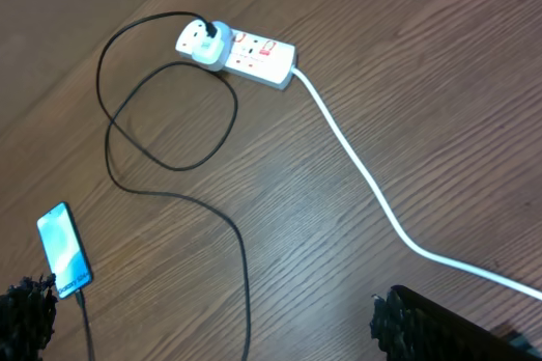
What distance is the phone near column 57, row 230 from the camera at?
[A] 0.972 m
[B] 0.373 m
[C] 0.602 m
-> C
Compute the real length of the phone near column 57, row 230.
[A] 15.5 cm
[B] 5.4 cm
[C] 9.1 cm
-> A
